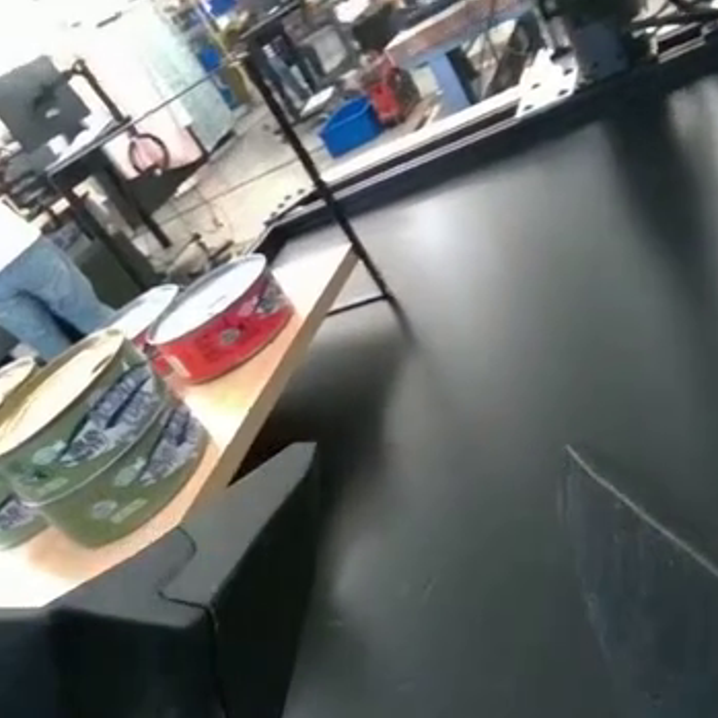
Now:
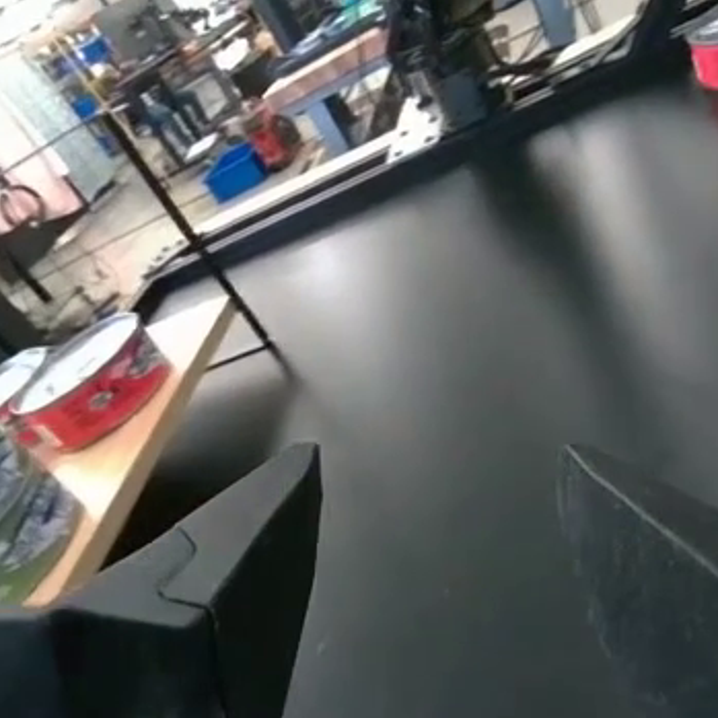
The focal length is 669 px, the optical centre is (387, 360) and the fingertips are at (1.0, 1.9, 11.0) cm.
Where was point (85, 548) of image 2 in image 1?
[211, 471]
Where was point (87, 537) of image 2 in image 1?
[213, 462]
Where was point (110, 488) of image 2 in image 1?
[235, 418]
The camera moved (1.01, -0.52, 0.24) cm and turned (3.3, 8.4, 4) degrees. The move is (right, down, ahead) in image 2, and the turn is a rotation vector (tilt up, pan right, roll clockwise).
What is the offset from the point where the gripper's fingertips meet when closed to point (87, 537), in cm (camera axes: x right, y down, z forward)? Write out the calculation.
Same point in image 1: (213, 462)
Lens distortion: small, but the point shifts too little to triangulate reliably
Depth by eye ≈ 29.3 cm
Right of the camera = (x - centre x) * depth / focal length = (87 - 387) * 29.3 / 669 = -13.1 cm
Down from the camera = (y - centre y) * depth / focal length = (537 - 360) * 29.3 / 669 = 7.8 cm
Offset = (right, down, depth) - fingertips = (-13.1, 7.8, 29.3) - (1.0, 1.9, 11.0) = (-14.1, 5.9, 18.3) cm
Between the fingers? no
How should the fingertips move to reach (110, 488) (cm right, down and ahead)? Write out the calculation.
Same point in image 1: (235, 418)
Lens distortion: small, but the point shifts too little to triangulate reliably
Depth by eye ≈ 31.8 cm
Right of the camera = (x - centre x) * depth / focal length = (110 - 387) * 31.8 / 669 = -13.2 cm
Down from the camera = (y - centre y) * depth / focal length = (488 - 360) * 31.8 / 669 = 6.1 cm
Offset = (right, down, depth) - fingertips = (-13.2, 6.1, 31.8) - (1.0, 1.9, 11.0) = (-14.2, 4.2, 20.8) cm
Between the fingers? no
